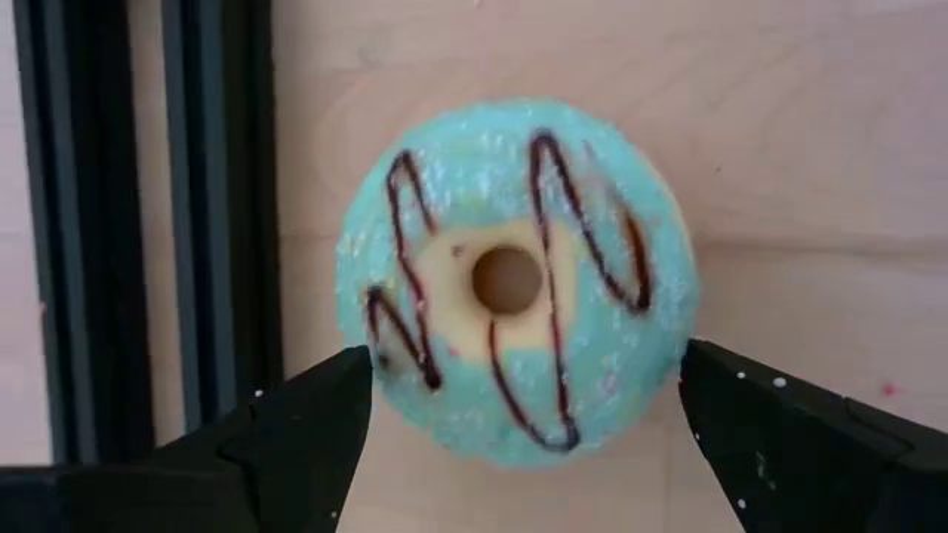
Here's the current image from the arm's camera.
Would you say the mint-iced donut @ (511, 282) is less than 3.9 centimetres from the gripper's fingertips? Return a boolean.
true
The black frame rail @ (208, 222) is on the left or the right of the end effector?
left
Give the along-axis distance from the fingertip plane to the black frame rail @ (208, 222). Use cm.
about 4.2 centimetres
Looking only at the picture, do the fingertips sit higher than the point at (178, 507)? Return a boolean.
true
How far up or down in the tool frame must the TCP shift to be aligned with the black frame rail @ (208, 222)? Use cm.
up 2.1 centimetres
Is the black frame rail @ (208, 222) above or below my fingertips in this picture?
above
